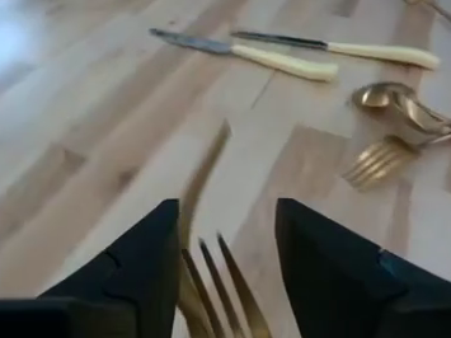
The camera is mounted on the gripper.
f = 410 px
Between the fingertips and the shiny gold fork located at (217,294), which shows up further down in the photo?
The shiny gold fork located at (217,294).

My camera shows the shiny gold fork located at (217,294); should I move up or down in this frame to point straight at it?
down

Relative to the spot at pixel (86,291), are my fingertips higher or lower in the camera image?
Higher.

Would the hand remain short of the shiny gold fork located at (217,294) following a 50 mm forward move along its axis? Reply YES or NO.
YES.

